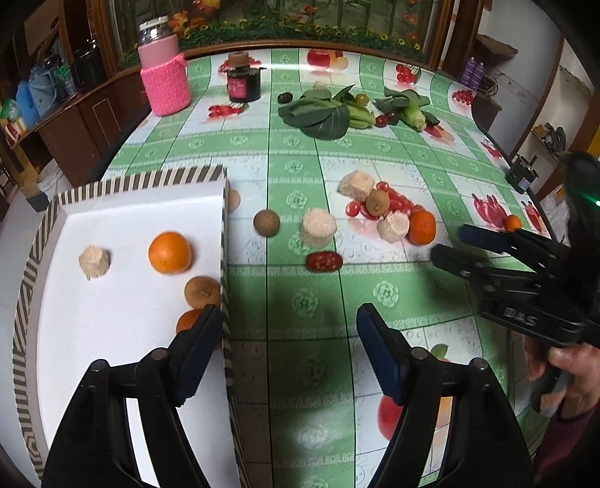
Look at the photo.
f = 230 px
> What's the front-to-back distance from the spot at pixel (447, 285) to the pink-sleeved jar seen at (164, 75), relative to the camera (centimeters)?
7.2
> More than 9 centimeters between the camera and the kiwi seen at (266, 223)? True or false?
True.
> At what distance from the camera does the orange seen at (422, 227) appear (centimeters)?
17.9
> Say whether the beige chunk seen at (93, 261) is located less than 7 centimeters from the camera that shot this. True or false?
False.
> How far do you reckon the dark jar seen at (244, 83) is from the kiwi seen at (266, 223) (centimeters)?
27.6
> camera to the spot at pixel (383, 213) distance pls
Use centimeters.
20.4
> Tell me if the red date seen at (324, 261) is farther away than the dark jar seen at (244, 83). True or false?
False.
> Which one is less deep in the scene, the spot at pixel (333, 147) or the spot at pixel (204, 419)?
spot at pixel (204, 419)
